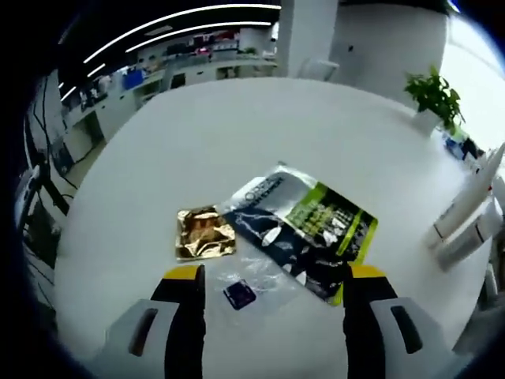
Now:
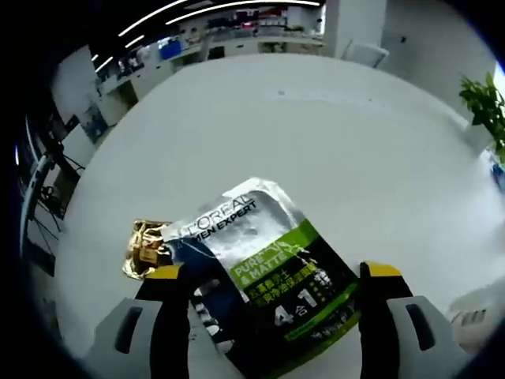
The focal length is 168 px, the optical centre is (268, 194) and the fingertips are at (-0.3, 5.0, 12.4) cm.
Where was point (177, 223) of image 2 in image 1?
[223, 203]
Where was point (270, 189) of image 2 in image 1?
[287, 170]
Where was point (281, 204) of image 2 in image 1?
[299, 177]
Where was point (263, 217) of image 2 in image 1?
[291, 185]
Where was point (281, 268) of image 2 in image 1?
[316, 208]
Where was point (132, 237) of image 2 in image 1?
[177, 225]
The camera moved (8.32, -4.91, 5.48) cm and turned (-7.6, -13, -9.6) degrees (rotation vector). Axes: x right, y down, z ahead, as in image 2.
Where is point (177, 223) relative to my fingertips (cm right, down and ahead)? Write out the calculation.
In image 1: (223, 203)
Lens distortion: too large to triangulate
Estimated depth ≈ 14.1 cm
Right of the camera ≈ -8.7 cm
Down from the camera ≈ 2.7 cm
From the fingertips = (right, down, depth) - fingertips = (-8.7, 2.7, 14.1) - (-0.3, 5.0, 12.4) = (-8.4, -2.3, 1.7) cm
Between the fingers? no
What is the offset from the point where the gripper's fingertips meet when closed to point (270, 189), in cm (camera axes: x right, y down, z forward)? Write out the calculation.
In image 1: (287, 170)
Lens distortion: small
Corrected for the turn = (287, 170) rotated by (7.6, 13, 9.6) degrees = (334, 152)
Parallax in x = 334 - 270 = 64 px
Pixels from centre = 334 - 268 = 66 px
Depth = (focal length * move right - pixels from centre * move ahead) / parallax = (168 * 8.32 - 66 * 5.48) / 64 = (1397.76 - 361.68) / 64 = 1036.08 / 64 = 16.2 cm
Right of the camera = (x - centre x) * depth / focal length = (270 - 268) * 16.2 / 168 = 0.2 cm
Down from the camera = (y - centre y) * depth / focal length = (189 - 194) * 16.2 / 168 = -0.5 cm
From the fingertips = (right, down, depth) - fingertips = (0.2, -0.5, 16.2) - (-0.3, 5.0, 12.4) = (0.5, -5.5, 3.8) cm
Between the fingers? no
